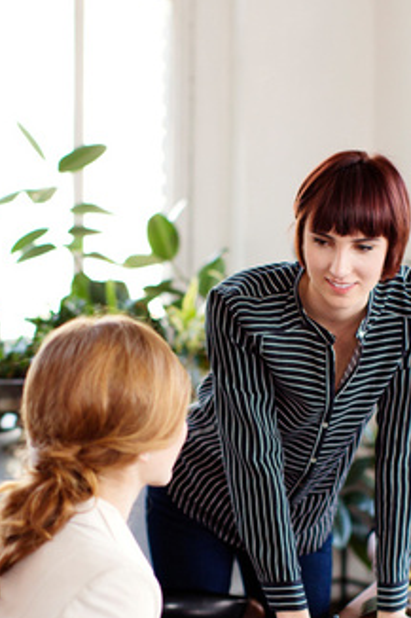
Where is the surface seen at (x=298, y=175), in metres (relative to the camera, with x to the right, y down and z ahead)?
(0.30, -0.43, 4.37)

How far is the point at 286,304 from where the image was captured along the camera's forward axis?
2.27 m

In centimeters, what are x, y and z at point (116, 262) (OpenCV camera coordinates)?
(-25, -13, 379)

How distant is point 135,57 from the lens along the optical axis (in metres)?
4.30

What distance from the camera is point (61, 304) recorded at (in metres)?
3.53

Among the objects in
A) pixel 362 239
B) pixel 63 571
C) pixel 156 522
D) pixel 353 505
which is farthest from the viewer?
pixel 353 505

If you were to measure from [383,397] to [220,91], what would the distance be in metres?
2.23

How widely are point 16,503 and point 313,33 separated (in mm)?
3113

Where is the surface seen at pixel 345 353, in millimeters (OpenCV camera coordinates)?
(243, 77, 2286)

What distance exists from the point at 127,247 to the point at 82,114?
436 mm

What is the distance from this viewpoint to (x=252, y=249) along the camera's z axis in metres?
4.31

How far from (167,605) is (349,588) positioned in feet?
6.84

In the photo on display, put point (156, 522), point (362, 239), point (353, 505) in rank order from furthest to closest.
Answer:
point (353, 505), point (156, 522), point (362, 239)

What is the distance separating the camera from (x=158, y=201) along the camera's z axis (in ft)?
14.3

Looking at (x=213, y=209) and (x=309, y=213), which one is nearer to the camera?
(x=309, y=213)

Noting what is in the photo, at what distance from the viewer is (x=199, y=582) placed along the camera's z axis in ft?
8.37

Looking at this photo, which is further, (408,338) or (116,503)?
(408,338)

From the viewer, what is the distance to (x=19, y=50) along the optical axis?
411 cm

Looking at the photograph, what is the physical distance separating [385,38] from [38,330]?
1.66 m

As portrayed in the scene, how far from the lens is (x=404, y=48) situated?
4.36 metres

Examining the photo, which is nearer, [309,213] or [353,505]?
[309,213]

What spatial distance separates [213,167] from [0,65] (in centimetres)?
75

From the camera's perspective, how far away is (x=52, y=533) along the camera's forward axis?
1475 mm
